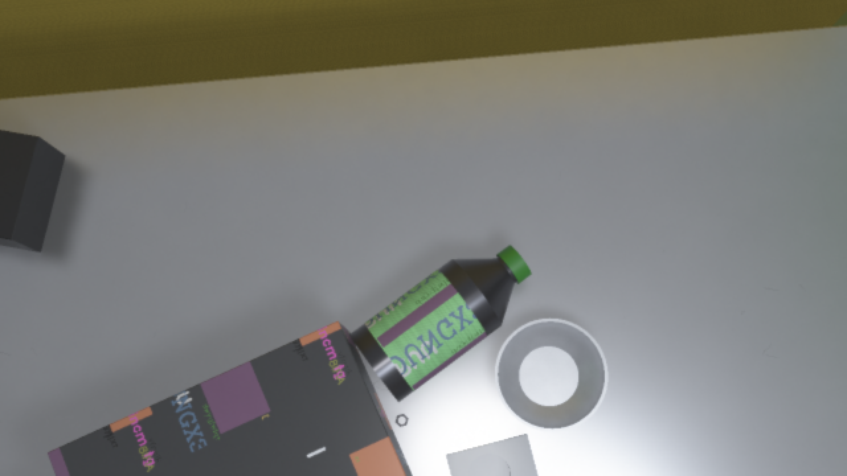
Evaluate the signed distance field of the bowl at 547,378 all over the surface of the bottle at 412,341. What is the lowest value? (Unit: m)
about 0.011 m
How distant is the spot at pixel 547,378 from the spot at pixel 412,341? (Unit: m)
about 0.128 m
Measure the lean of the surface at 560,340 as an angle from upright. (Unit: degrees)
about 51 deg
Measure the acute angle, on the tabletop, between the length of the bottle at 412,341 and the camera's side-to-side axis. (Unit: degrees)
about 37 deg
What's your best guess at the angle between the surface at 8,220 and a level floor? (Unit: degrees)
about 1 deg
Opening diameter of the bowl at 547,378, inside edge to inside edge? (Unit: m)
about 0.085 m
